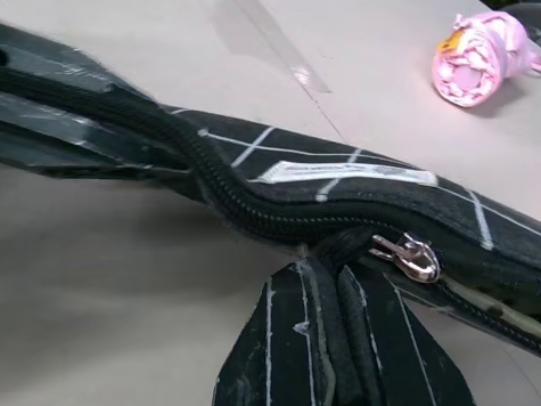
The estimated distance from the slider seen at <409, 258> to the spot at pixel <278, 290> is 3.0 cm.
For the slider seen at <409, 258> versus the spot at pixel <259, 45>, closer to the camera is the slider seen at <409, 258>.
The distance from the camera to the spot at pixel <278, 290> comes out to 7.8 cm.
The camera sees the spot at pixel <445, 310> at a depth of 9.5 cm.
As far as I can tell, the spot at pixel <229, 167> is 9.5 cm from the camera.
